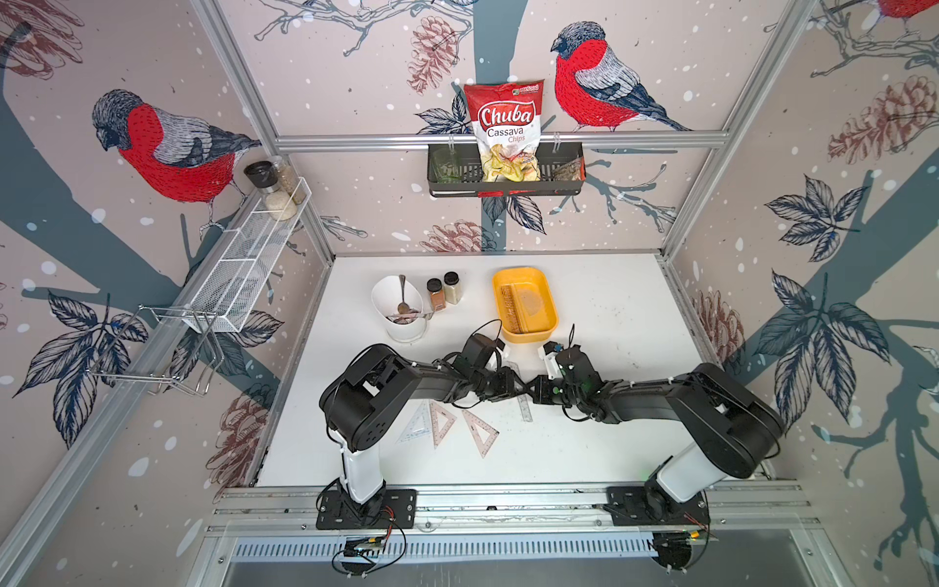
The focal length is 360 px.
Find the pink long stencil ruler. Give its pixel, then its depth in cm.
(510, 300), 109.4 cm
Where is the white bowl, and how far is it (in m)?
(409, 327), 0.954 m
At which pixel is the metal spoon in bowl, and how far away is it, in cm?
(403, 308), 102.7 cm
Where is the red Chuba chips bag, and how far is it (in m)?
(506, 127), 0.830 m
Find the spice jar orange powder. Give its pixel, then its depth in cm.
(438, 297), 104.7 cm
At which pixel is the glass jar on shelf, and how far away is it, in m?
(288, 178), 0.863 m
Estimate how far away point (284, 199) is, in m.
0.848
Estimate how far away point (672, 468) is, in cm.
60.4
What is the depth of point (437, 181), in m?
0.920
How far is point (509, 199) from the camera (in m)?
1.137
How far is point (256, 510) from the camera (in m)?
0.765
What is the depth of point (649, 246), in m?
1.260
